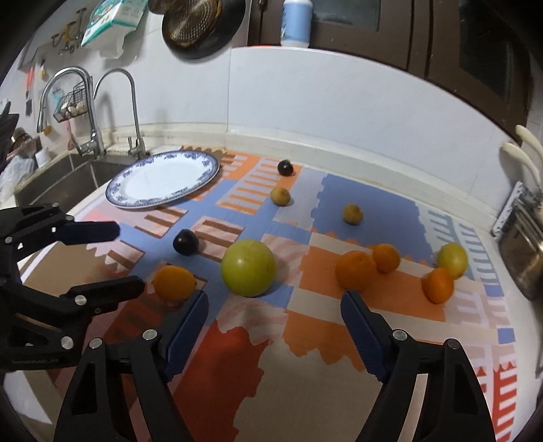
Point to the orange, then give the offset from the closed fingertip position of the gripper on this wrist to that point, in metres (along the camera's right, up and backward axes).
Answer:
[174,282], offset (-0.083, -0.003, -0.025)

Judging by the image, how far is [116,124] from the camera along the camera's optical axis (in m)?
0.505

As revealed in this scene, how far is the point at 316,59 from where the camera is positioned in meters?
0.280

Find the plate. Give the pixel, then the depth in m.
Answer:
(163, 183), 0.314 m

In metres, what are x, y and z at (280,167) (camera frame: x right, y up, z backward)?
(0.010, 0.117, -0.355)

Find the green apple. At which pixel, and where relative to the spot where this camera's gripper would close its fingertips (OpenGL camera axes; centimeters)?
(247, 266), offset (-2.2, 1.1, -3.0)

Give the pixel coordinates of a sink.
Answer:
(68, 176)

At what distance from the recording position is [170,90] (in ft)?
1.289

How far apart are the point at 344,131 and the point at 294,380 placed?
403mm

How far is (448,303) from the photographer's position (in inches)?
7.01

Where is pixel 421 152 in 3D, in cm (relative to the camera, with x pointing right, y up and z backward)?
(29.4, 16.3, -32.0)

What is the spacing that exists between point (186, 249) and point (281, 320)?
115 millimetres

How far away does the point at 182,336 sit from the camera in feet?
0.247

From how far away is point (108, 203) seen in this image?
0.267 meters

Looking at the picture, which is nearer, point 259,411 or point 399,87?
point 259,411

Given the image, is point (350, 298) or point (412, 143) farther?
point (412, 143)

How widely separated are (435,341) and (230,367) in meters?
0.197

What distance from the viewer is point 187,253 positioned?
201mm

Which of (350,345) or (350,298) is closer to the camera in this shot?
(350,298)

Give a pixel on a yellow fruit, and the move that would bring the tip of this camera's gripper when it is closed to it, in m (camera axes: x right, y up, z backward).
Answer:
(452, 259), offset (0.219, 0.004, -0.059)

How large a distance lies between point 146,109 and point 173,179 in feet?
1.150

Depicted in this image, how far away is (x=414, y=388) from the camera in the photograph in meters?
0.112
